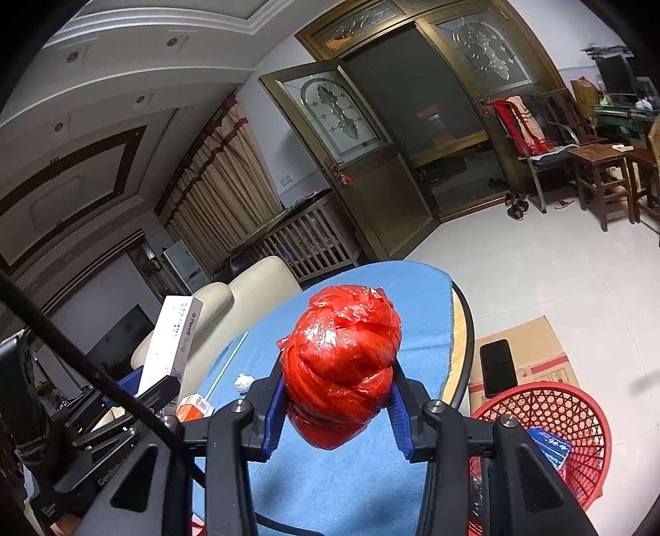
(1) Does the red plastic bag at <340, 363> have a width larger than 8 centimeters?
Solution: Nope
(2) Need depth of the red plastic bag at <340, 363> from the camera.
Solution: 8.7 centimeters
